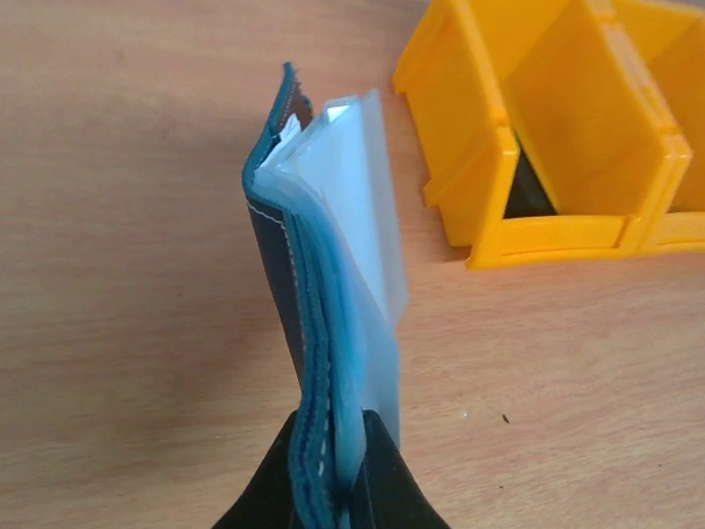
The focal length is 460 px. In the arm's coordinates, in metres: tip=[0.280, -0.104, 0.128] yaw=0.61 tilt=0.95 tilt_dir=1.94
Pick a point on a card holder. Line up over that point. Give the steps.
Card holder: at (312, 291)
Spot straight below the gripper: (248, 465)
Error right in the image ≈ -0.011 m, ignoring height (the point only appears right of the landing spot because of the viewpoint)
Error up in the image ≈ 0.022 m
Image right, in the arm's axes = (cos(yaw), sin(yaw)) = (cos(0.61), sin(0.61)) = (0.820, 0.573)
Image up, in the arm's axes = (-sin(yaw), cos(yaw)) = (-0.573, 0.820)
Move = error right × image right + error up × image up = -0.011 × (0.820, 0.573) + 0.022 × (-0.573, 0.820) = (-0.022, 0.012) m
Goal = tip + move = (0.280, -0.104) + (-0.022, 0.012) = (0.258, -0.092) m
Distance to move = √((-0.022)² + 0.012²) = 0.025 m
Lined up before the move (within 0.02 m)? 0.025 ≥ 0.02, so no
